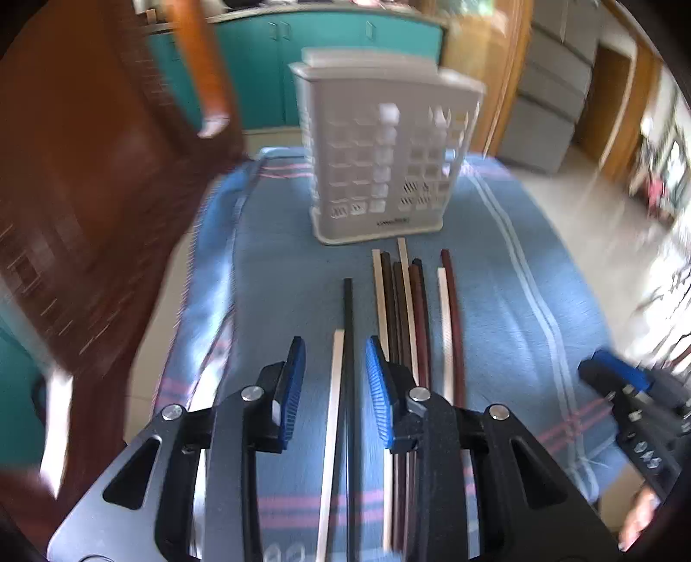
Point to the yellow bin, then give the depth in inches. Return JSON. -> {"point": null, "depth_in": null}
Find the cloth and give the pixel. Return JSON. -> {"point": [510, 277]}
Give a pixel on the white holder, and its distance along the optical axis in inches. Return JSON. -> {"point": [380, 173], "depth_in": 7.7}
